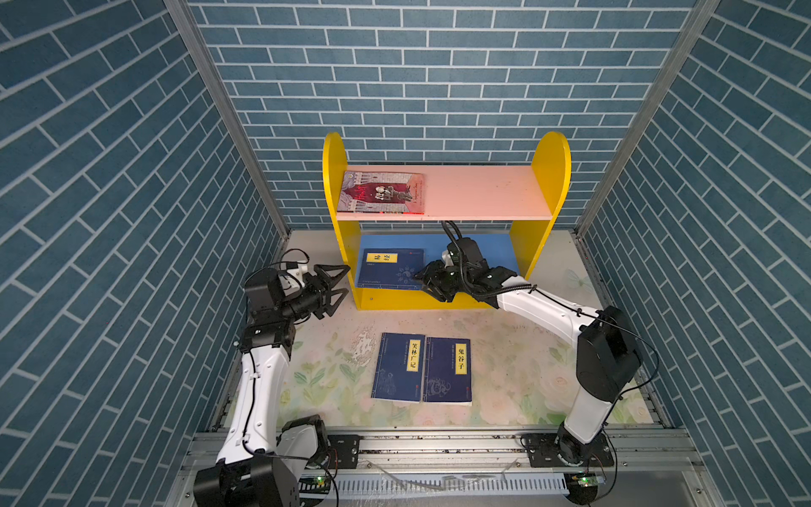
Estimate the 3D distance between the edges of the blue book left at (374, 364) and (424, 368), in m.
0.143
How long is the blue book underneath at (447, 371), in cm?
19.3
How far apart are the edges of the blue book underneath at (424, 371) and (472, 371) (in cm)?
13.4
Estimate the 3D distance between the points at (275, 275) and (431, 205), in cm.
36.5
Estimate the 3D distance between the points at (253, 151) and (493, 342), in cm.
98.1
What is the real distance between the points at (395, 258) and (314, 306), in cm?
32.8
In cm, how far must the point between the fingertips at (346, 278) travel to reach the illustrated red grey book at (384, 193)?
22.5
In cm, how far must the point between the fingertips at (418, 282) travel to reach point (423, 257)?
10.6
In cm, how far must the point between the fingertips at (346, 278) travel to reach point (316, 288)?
11.2
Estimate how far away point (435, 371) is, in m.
0.884
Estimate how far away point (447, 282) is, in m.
0.756
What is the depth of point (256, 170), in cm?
104.8
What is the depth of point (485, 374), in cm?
88.1
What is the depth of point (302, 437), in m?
0.599
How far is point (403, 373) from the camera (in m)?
0.861
